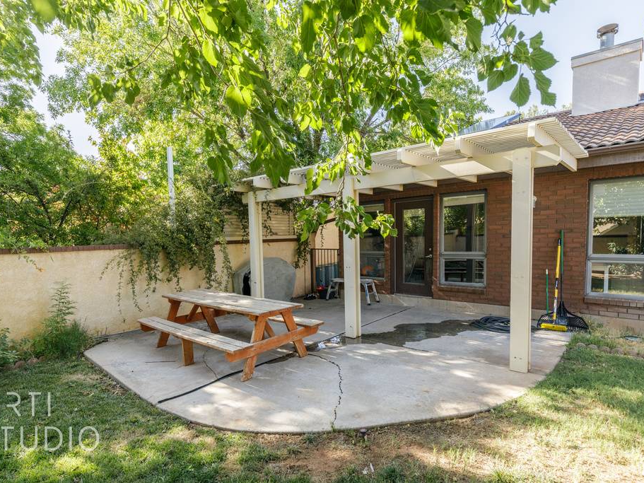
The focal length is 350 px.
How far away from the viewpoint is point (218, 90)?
6.72 m

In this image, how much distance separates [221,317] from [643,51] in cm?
1036

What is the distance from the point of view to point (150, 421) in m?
3.03

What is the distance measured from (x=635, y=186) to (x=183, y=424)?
23.3 ft

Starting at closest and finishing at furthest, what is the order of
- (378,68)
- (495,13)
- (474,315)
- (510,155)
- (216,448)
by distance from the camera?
1. (495,13)
2. (378,68)
3. (216,448)
4. (510,155)
5. (474,315)

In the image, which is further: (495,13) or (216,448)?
(216,448)

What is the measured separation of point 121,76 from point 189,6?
1028 mm

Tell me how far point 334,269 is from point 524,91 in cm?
906

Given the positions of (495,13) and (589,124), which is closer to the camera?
(495,13)

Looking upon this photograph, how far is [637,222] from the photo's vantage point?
5674 millimetres

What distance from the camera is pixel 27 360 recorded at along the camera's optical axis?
4.40m

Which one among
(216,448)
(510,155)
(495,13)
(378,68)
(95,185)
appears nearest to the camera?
(495,13)

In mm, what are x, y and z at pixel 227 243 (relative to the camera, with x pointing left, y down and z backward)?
(2170, 49, -7886)

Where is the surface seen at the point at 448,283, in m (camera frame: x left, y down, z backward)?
(-2.68, 0.89, -7.58)

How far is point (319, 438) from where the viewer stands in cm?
280

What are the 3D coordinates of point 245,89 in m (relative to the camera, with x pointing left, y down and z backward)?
(0.33, -0.64, -1.47)

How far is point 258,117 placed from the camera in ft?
4.65

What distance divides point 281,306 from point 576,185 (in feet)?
17.5

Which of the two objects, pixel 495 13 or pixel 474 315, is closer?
pixel 495 13

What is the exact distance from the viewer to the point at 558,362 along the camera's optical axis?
435 cm

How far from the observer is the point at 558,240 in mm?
6243

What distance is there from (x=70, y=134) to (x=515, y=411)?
312 inches

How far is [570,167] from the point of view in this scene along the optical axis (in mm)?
4946
